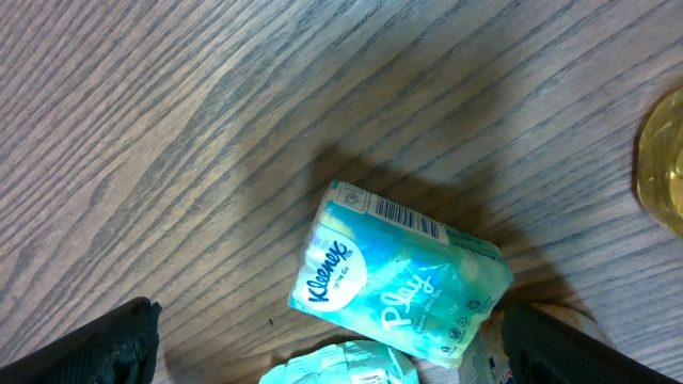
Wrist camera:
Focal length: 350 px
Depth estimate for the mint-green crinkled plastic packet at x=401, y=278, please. 12.7 centimetres.
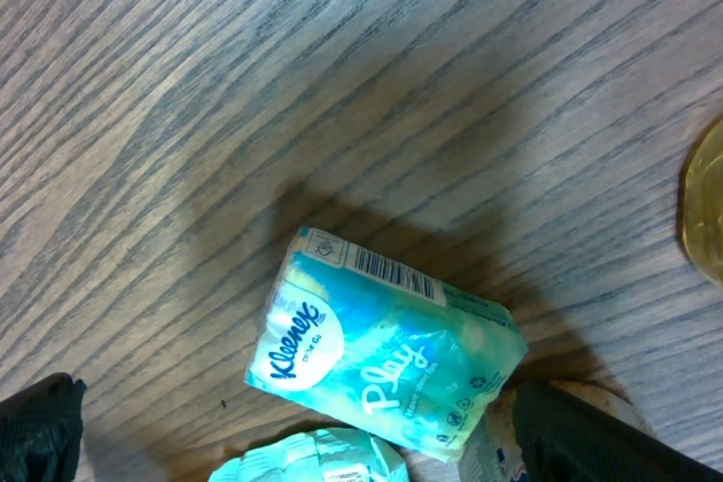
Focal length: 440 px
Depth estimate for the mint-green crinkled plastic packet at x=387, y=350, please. 12.7 centimetres.
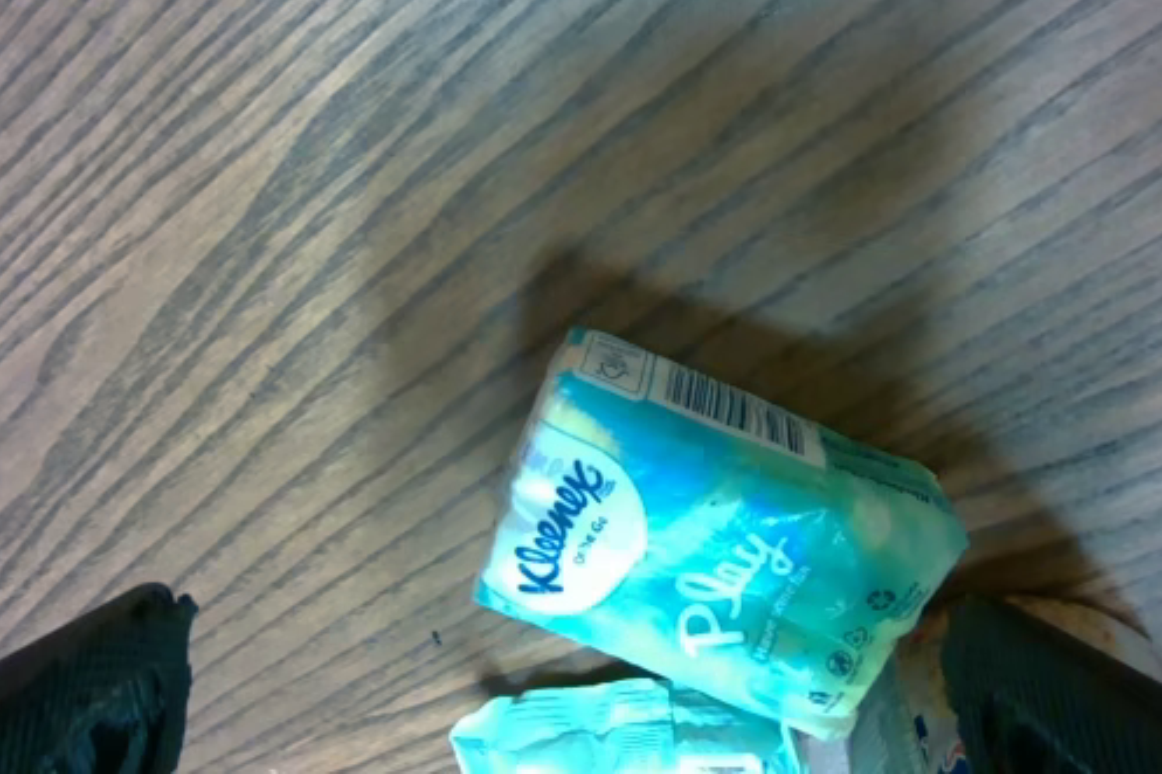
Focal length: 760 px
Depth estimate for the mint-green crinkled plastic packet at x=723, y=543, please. 12.7 centimetres.
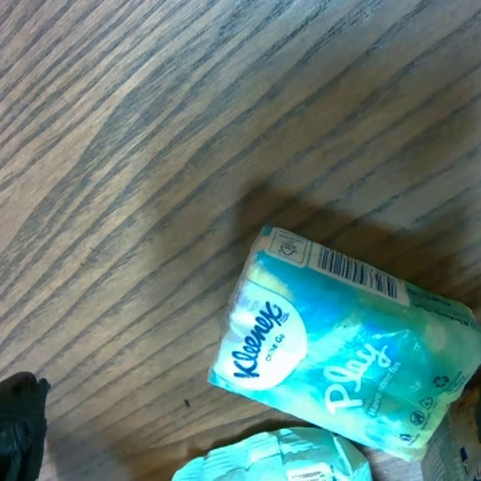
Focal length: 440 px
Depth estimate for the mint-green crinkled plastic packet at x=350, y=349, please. 12.7 centimetres.
